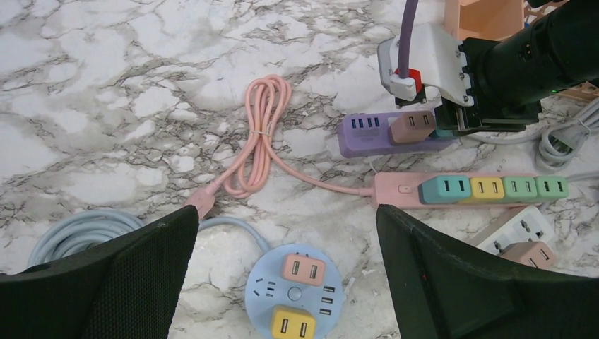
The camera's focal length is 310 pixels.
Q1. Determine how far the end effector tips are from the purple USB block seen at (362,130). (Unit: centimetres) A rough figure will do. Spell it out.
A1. Twenty-seven centimetres.

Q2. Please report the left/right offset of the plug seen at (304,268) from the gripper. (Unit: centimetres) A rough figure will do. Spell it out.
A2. One centimetre right.

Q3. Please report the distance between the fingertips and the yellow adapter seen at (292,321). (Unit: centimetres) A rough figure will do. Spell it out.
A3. Eighteen centimetres.

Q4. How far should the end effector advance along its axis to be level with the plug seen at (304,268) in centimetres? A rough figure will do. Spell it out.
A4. Four centimetres.

